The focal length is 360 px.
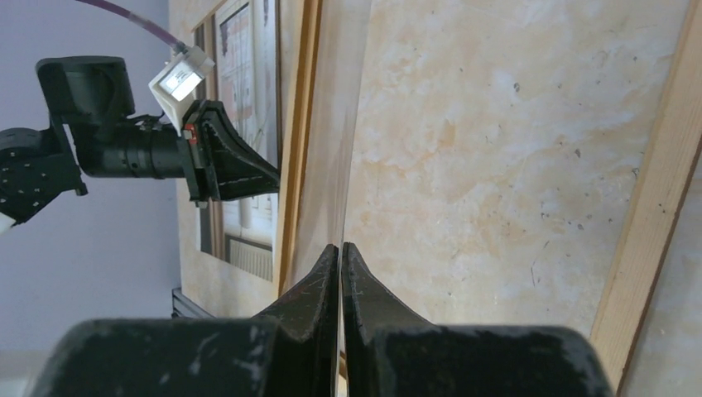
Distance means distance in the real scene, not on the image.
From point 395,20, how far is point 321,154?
0.492ft

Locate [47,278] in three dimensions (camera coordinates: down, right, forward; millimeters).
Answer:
(149, -586, 682)

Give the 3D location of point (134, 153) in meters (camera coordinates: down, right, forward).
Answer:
(-0.047, -0.214, 0.350)

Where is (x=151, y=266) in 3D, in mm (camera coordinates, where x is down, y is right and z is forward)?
(148, -450, 799)

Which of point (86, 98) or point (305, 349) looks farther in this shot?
point (86, 98)

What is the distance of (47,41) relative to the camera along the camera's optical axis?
0.662 metres

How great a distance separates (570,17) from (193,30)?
634 mm

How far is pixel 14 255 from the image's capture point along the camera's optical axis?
2.130 feet

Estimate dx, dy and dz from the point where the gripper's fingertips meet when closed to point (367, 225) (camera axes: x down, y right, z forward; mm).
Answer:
(2, 19, 186)

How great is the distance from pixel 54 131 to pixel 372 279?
37.6 cm

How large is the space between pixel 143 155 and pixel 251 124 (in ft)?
0.534

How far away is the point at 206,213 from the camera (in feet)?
2.071

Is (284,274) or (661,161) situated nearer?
(661,161)

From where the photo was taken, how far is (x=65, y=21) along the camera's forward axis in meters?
0.679

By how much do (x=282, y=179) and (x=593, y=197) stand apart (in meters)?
0.299

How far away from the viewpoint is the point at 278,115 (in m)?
0.434

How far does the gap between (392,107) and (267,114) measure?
0.205 meters

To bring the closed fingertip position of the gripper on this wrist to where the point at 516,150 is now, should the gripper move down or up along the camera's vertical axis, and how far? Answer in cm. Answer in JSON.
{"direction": "up", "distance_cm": 5.3}

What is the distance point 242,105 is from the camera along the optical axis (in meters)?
0.503

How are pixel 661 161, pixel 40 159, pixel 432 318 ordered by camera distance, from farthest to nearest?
pixel 40 159 → pixel 432 318 → pixel 661 161

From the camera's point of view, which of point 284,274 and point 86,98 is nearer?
point 86,98

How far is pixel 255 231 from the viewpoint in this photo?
0.496m

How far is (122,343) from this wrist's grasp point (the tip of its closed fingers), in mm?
119

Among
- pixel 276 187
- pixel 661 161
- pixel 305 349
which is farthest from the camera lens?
pixel 276 187

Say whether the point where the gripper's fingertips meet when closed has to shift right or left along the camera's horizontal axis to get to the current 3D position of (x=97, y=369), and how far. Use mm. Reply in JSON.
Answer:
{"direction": "left", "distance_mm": 18}

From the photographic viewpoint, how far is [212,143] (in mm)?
358

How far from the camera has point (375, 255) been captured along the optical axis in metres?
0.329
